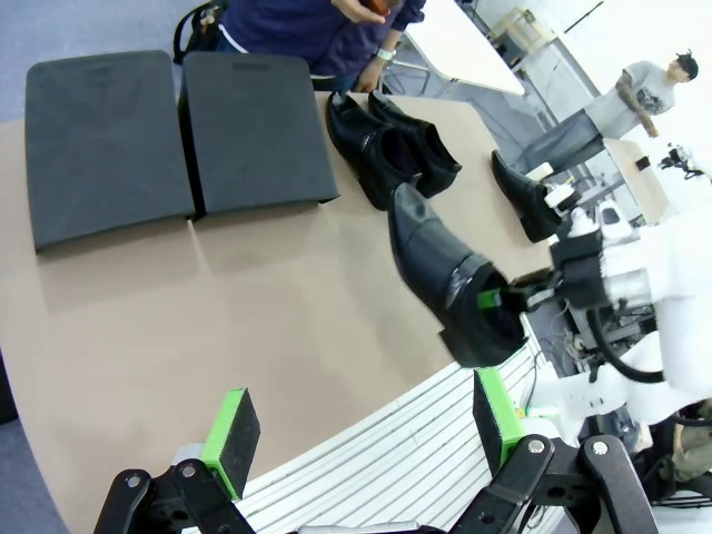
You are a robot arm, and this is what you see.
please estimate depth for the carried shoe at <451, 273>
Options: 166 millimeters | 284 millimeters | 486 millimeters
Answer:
486 millimeters
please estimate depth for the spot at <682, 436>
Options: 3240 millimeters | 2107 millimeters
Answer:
2107 millimeters
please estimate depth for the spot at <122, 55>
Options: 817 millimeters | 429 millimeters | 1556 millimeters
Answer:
429 millimeters
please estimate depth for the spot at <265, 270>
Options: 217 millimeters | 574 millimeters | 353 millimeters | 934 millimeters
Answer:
574 millimeters
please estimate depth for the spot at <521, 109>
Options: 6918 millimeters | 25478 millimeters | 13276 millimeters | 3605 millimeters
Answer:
3605 millimeters
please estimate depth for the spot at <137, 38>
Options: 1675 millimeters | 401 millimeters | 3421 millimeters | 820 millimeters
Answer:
1675 millimeters
